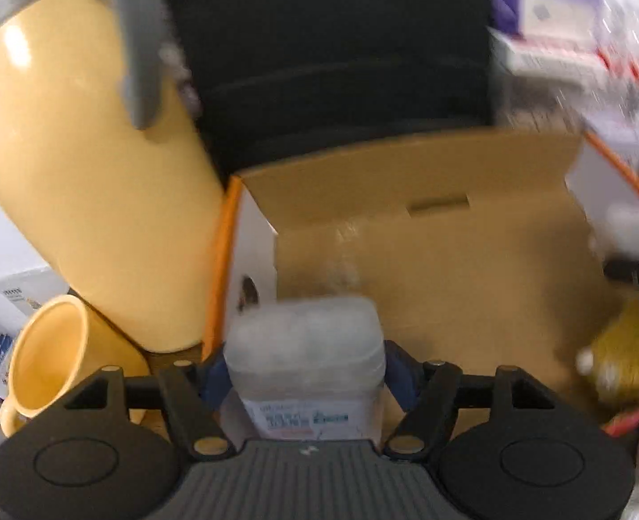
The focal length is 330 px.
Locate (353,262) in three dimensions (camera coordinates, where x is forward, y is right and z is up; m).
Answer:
(0.251, 0.025, -0.002)

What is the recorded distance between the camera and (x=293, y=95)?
10.15 inches

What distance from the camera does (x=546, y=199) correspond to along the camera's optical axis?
0.261 m

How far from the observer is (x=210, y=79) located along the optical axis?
24.4 cm

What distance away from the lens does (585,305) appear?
189 millimetres

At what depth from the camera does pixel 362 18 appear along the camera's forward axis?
0.674 feet

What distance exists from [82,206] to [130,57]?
8.1 centimetres

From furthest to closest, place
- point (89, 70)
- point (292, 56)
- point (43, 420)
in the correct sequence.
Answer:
point (292, 56) > point (89, 70) > point (43, 420)

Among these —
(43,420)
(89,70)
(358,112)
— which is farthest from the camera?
(358,112)

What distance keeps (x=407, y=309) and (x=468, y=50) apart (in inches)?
8.30

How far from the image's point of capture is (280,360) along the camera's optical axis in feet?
0.366

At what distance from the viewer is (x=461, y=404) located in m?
0.086

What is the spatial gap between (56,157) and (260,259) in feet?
0.500

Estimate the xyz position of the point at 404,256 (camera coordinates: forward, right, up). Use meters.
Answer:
(0.248, 0.064, 0.003)

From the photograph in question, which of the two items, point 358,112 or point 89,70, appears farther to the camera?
point 358,112

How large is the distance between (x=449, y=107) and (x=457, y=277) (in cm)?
14.7

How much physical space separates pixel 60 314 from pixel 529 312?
1.093 feet

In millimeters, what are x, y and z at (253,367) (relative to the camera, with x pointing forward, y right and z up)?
(110, -23, -37)

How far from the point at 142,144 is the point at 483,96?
0.264 m

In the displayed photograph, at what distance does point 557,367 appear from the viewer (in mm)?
169

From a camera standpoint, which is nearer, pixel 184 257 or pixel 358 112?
pixel 184 257

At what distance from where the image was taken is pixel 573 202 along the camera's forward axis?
25.2 cm

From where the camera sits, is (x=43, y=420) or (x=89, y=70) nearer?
(x=43, y=420)
